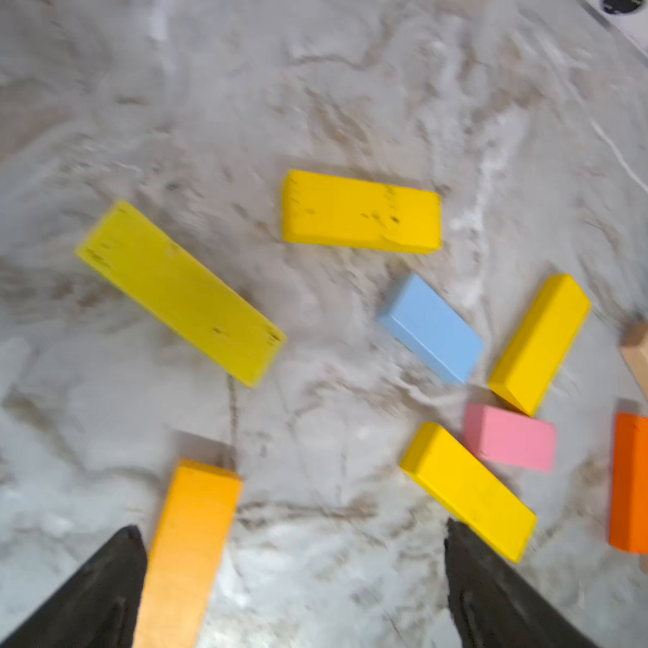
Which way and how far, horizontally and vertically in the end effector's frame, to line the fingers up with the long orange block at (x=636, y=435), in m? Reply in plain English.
Move 0.24 metres to the right and 0.09 metres down.
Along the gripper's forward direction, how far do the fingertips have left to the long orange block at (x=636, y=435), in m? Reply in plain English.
Looks like 0.14 metres.
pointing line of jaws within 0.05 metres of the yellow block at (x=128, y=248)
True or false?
false
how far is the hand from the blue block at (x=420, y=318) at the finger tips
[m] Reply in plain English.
Around 0.14 metres, I'd say.
